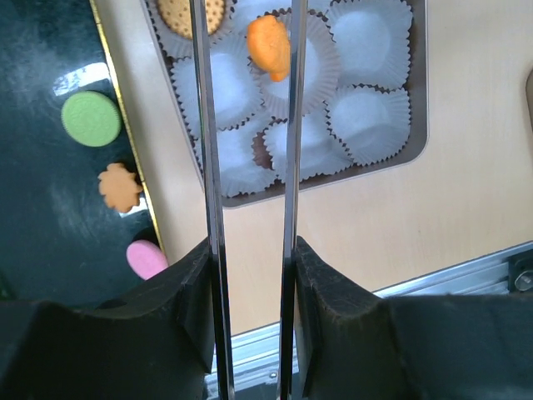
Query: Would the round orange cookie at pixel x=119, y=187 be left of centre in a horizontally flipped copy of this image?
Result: no
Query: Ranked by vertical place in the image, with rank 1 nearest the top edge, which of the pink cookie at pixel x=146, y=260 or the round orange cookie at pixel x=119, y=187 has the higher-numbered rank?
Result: the pink cookie
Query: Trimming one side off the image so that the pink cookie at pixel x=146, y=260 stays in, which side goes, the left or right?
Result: right
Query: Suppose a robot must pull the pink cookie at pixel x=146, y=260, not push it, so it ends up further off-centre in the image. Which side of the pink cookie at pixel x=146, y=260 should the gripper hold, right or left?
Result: left
